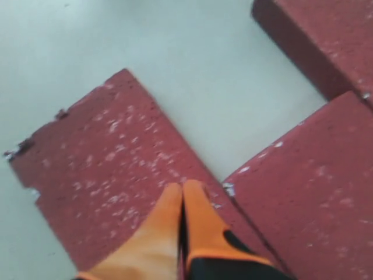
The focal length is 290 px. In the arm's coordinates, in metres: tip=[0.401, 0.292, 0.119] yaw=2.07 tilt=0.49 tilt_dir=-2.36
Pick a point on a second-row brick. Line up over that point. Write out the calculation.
Second-row brick: at (315, 198)
Spot straight below the gripper: (199, 186)
Offset right in the picture: about 0.078 m
Offset up in the picture: about -0.006 m
Picture right, in the arm's axes = (cos(yaw), sin(yaw)) = (cos(2.07), sin(2.07)) = (-0.479, 0.878)
Picture up, in the arm's axes = (-sin(yaw), cos(yaw)) = (-0.878, -0.479)
Move = offset right * picture right + offset up * picture up = 0.078 * (-0.479, 0.878) + (-0.006) * (-0.878, -0.479) = (-0.032, 0.071) m
Goal = tip + move = (0.401, 0.292) + (-0.032, 0.071) = (0.369, 0.363) m
Distance to move = sqrt((-0.032)^2 + 0.071^2) = 0.078 m
Lined up to begin with (within 0.02 m)? 0.078 >= 0.02, so no
